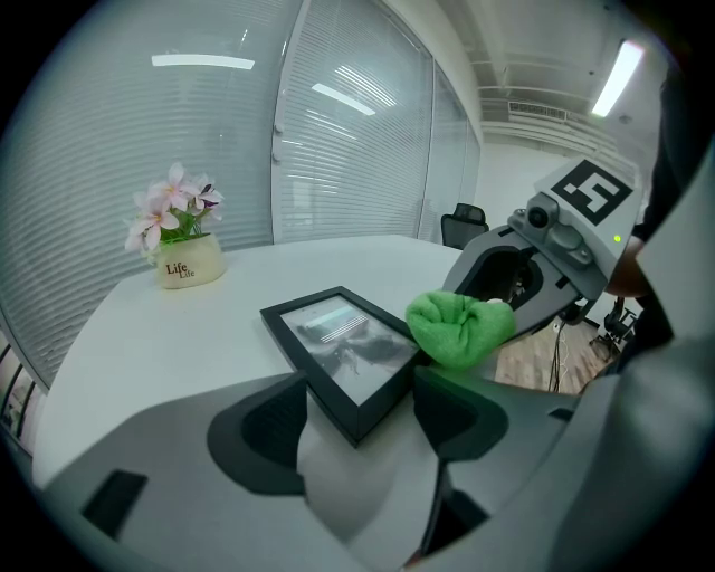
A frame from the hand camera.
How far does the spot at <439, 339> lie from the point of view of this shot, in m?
roughly 0.091 meters
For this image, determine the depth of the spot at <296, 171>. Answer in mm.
roughly 480 millimeters
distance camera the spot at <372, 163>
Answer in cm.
roughly 67.0 centimeters
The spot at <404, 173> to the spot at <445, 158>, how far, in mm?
roughly 669 millimeters
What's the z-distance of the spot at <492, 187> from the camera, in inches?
roughly 75.8 inches
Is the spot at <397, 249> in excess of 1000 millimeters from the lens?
no
